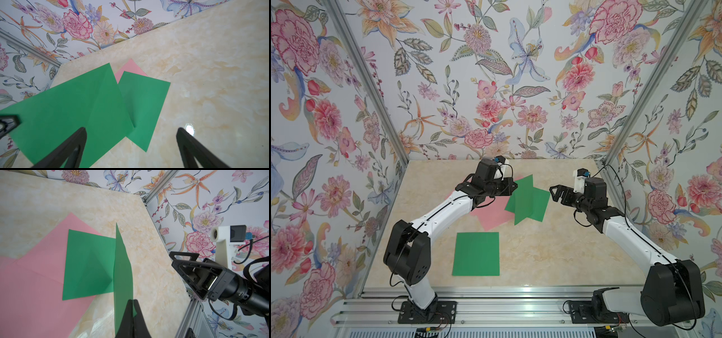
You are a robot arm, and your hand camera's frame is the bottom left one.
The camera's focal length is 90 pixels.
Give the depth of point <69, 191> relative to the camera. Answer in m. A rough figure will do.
0.34 m
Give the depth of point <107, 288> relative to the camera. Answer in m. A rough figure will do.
0.30 m
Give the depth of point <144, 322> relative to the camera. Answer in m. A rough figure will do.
0.07 m
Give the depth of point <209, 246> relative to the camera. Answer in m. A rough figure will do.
0.52 m
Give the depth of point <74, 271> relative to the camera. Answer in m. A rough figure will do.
0.26 m
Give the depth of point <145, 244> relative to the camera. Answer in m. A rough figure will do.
0.50 m
